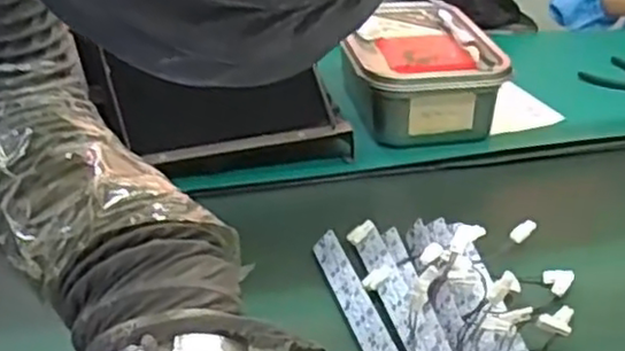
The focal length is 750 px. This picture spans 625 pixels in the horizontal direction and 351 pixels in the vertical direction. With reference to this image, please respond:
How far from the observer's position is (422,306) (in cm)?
57.1

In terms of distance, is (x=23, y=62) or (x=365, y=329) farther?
(x=365, y=329)

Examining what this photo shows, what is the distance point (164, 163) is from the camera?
742mm

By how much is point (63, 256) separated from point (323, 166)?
0.45 metres

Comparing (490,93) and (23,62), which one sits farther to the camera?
(490,93)

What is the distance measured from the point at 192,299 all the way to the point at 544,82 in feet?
2.48

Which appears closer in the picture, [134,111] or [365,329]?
[365,329]

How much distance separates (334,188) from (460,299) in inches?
8.28

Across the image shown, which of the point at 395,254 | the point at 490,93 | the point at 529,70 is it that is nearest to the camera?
the point at 395,254

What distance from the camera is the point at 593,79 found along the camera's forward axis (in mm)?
1002

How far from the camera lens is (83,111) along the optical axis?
43.1 centimetres

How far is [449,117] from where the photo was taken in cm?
81.9

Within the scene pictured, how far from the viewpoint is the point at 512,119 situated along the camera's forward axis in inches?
35.11

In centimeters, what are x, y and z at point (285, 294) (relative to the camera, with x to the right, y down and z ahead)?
(-2.1, 9.8, 61.9)

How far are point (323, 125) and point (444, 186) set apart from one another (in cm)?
13.8

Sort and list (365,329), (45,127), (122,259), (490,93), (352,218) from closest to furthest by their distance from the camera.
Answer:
(122,259), (45,127), (365,329), (352,218), (490,93)

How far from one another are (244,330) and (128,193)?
0.09 metres

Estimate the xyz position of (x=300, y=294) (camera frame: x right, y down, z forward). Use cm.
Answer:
(-0.9, 9.8, 62.0)

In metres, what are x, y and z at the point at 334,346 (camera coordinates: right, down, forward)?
(0.017, 0.131, 0.570)

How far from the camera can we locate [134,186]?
0.39 m

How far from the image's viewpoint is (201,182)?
74.8 cm

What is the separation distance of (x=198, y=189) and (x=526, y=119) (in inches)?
15.92

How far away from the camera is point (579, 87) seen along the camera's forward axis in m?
0.98
